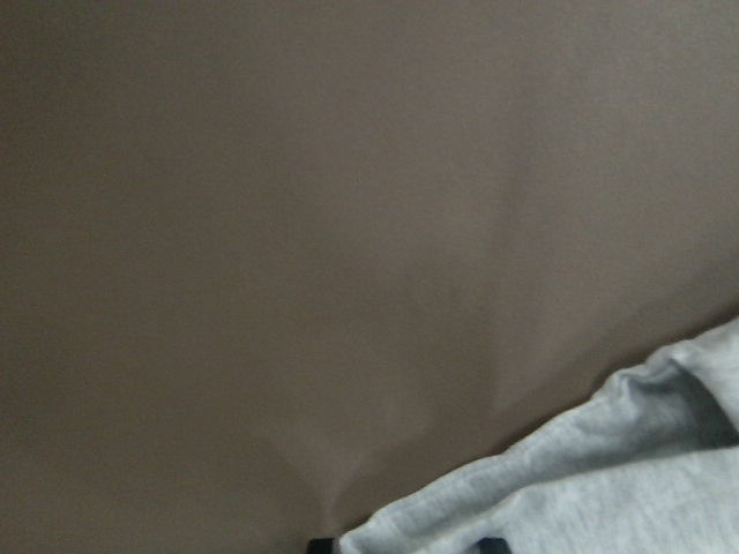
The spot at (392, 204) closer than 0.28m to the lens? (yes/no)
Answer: Yes
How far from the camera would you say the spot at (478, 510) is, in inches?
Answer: Approximately 6.0in.
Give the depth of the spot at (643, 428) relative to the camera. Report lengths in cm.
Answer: It's roughly 15.3cm from the lens.
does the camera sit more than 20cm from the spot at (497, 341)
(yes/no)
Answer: No
